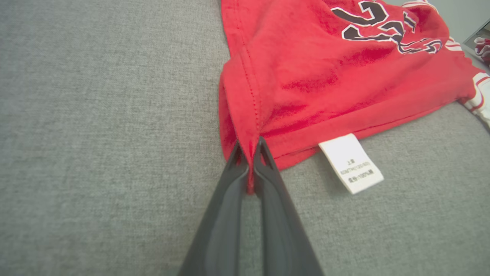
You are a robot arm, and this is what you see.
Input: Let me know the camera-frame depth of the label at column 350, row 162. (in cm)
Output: Roughly 10.9 cm from the viewpoint.
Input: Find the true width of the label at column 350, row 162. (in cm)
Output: Around 3.5 cm, I'd say.
